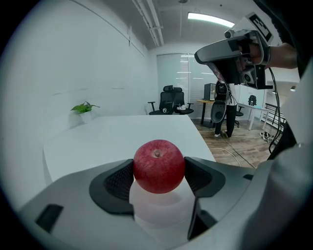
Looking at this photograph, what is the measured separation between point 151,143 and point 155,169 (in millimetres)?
32

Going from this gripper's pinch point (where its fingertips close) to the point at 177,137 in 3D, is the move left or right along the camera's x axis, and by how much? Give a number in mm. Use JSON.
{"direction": "right", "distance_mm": 73}

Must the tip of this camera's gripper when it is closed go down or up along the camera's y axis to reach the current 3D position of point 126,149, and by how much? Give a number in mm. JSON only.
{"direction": "down", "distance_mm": 34}

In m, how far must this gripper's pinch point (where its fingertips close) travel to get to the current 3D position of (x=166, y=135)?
0.196

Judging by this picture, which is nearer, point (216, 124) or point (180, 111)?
point (216, 124)

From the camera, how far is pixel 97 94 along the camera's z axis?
0.665m

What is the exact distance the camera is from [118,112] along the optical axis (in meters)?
1.075

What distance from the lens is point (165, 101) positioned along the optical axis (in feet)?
7.038

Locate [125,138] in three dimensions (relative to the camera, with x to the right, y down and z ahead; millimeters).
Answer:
(-133, 62, 294)

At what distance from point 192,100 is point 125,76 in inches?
89.36

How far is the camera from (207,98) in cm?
178.5

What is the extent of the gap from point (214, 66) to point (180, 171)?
17.4 cm

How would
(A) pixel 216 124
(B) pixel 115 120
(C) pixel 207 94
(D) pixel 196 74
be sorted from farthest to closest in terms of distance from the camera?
(D) pixel 196 74 > (C) pixel 207 94 > (A) pixel 216 124 > (B) pixel 115 120

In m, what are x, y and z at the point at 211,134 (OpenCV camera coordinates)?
(1.342, 0.268, 1.602)

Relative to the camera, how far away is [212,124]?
2057 mm

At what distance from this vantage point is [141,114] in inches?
73.27

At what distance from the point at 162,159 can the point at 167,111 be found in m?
2.043

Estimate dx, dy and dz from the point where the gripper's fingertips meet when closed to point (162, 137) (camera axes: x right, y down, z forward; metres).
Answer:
(0.011, 0.001, 0.180)

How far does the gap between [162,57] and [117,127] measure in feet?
9.567

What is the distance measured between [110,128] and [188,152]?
42.9 centimetres

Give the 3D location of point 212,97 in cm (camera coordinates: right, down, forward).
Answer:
(152.6, -70.5, 168.8)

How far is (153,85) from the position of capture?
2.483 metres

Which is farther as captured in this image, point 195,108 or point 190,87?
point 195,108

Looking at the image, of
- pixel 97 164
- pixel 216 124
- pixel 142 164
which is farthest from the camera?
pixel 216 124

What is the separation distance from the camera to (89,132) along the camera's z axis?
0.343 m

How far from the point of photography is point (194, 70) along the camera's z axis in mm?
2059

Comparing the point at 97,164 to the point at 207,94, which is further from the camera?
the point at 207,94
